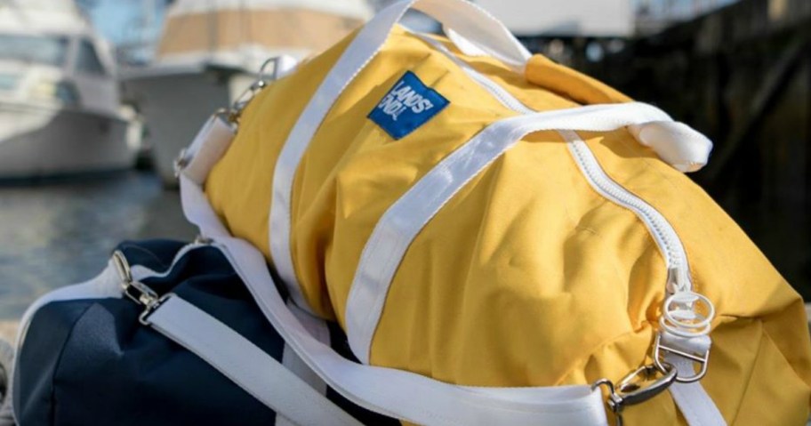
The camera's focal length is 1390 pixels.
### What is the distance between the camera and the metal buckle located at <137, 289>? Roughly is fine.
Approximately 1166 mm.

### How far apart are the blue logo label located at <407, 106> and the metal buckle located at <137, 289> in real space, point to point? Roughly is fine.
Approximately 274 mm.

### What is the depth value of the blue logo label? Roughly is fine.
Approximately 1137 mm.

### Compare the depth of the point at <370, 104> and the point at <442, 333>. Which is farther?
The point at <370, 104>.

### Estimate depth: the point at <392, 264>. Roughly is fine.
Approximately 1018 mm.

### For this image, determine the depth of the point at <783, 336>. Roughly is fine.
Approximately 993 mm.

